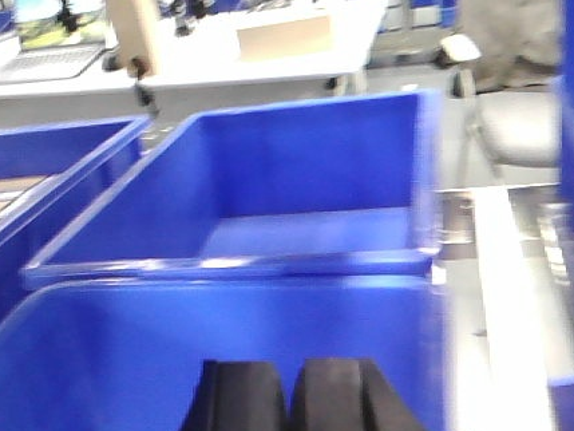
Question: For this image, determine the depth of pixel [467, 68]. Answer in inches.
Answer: Depth: 69.1 in.

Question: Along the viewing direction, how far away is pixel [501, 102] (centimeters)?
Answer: About 182.2 cm from the camera.

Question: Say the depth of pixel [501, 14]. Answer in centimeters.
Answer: The camera is 180.5 cm from pixel [501, 14].

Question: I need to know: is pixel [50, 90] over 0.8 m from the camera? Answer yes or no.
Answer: Yes.

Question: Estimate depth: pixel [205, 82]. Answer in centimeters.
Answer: Somewhere near 149.9 cm.

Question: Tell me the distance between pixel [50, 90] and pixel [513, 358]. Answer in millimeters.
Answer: approx 1346 mm

